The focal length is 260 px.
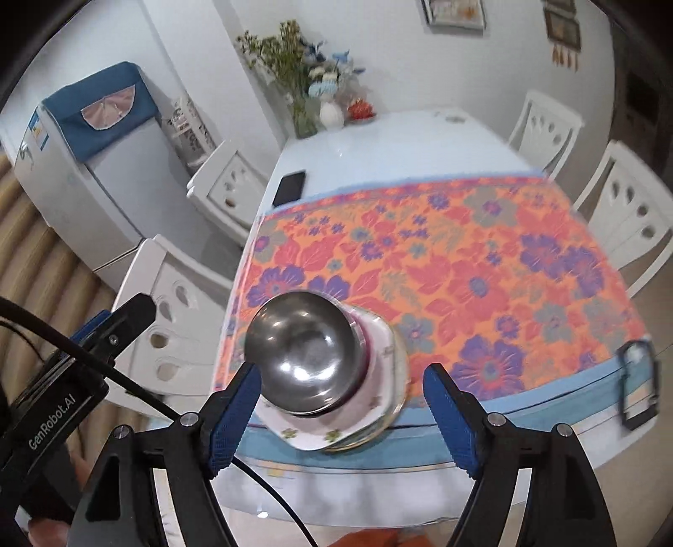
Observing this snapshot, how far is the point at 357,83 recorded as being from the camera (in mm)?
788

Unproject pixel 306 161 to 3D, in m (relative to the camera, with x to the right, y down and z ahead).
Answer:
(-0.107, -0.448, 0.759)

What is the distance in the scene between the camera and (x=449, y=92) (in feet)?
2.542

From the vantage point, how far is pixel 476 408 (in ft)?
0.257

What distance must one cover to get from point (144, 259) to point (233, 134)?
0.680 meters

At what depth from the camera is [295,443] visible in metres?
0.255

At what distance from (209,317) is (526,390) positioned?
612 mm

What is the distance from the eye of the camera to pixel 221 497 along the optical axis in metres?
0.277

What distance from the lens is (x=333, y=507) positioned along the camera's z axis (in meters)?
0.250

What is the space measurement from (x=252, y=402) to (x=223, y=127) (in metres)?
1.052

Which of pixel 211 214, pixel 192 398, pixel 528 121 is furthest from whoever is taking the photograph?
pixel 528 121

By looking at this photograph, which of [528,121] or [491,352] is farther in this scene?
[528,121]

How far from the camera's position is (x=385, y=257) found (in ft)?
1.422

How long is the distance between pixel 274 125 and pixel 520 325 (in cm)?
103.2

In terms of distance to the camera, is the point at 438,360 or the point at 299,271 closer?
the point at 438,360

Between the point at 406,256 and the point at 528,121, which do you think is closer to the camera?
the point at 406,256

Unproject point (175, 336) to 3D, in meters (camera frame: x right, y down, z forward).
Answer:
(-0.328, 0.075, 0.441)

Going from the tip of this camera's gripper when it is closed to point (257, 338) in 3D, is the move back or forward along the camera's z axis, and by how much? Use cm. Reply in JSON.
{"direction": "forward", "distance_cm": 12.5}

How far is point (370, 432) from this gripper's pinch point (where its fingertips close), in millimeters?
170

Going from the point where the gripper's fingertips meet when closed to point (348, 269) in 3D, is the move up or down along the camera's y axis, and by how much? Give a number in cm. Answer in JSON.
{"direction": "up", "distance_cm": 8.7}

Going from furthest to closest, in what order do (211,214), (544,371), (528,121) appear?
(528,121) > (211,214) > (544,371)

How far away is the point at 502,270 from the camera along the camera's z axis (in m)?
0.361

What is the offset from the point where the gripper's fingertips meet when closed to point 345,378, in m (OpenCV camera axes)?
(0.005, 0.035, 0.096)

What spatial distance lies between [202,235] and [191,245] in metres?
0.113

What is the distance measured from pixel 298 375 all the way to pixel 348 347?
6.4 centimetres

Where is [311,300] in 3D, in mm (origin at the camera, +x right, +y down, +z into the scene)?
(-26, 2, 246)

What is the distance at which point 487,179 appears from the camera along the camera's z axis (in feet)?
1.624
